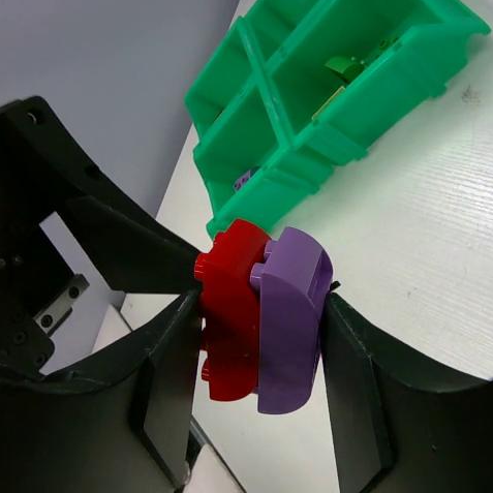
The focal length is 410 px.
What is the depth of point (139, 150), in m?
0.720
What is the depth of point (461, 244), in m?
0.321
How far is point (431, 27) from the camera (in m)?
0.311
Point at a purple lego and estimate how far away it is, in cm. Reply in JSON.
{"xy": [291, 280], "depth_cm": 12.3}
